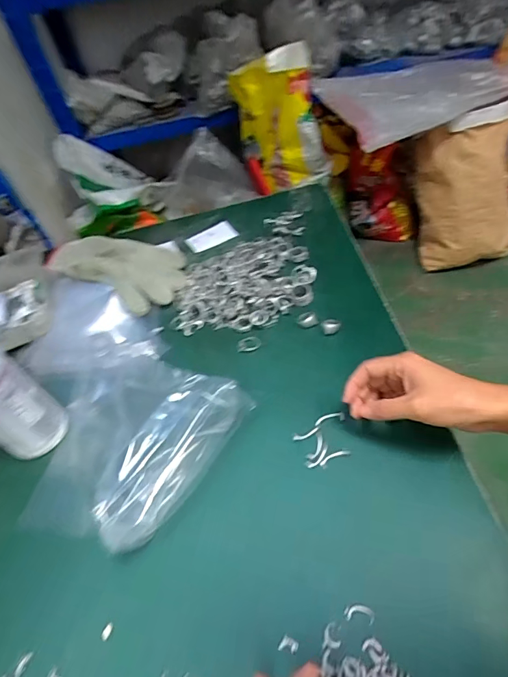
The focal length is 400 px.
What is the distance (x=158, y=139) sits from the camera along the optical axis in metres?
1.513

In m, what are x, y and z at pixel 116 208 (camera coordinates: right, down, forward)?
(-0.484, -0.459, 1.426)

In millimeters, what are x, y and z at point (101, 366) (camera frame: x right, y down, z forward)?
(-195, 35, 517)

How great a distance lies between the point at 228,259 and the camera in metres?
0.625

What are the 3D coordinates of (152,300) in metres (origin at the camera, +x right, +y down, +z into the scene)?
(-0.146, -0.054, 0.579)

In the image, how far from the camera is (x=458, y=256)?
1.540 m

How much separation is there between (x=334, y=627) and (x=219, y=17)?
1.664 meters

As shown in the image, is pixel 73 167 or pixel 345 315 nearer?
pixel 345 315

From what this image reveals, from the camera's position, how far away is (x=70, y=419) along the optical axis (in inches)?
19.19

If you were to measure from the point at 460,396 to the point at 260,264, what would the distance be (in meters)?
0.356

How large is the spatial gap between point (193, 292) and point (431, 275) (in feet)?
4.169

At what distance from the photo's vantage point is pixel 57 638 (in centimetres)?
34.6

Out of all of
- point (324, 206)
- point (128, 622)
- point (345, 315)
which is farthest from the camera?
point (324, 206)

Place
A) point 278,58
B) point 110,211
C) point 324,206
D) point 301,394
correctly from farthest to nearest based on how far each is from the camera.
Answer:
point 110,211 > point 278,58 > point 324,206 > point 301,394

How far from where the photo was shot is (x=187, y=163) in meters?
1.394

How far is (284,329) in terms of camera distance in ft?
1.708

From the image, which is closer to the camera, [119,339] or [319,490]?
[319,490]

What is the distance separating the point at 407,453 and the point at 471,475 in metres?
0.056

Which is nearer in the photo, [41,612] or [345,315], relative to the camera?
[41,612]

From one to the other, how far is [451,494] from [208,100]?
4.991ft

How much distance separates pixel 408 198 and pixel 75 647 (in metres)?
1.755

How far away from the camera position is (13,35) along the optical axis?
1.268 meters

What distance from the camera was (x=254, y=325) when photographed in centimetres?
52.7
